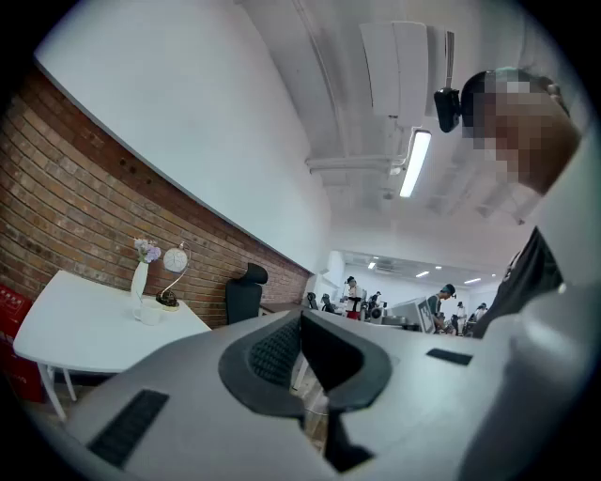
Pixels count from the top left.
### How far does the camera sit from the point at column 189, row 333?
20.0 inches

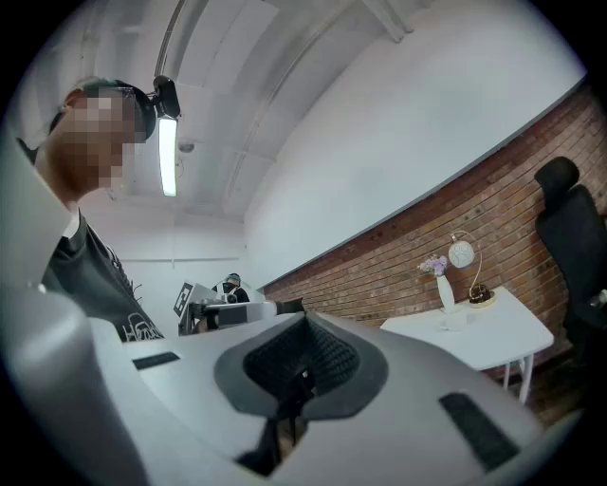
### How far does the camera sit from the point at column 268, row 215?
84.4 inches

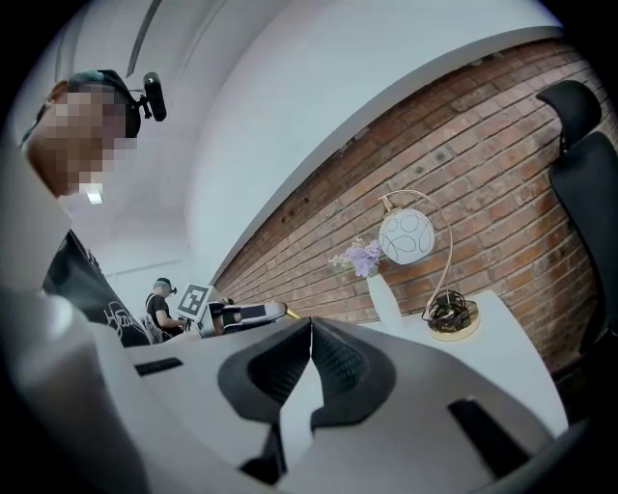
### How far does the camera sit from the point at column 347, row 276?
24.1 inches

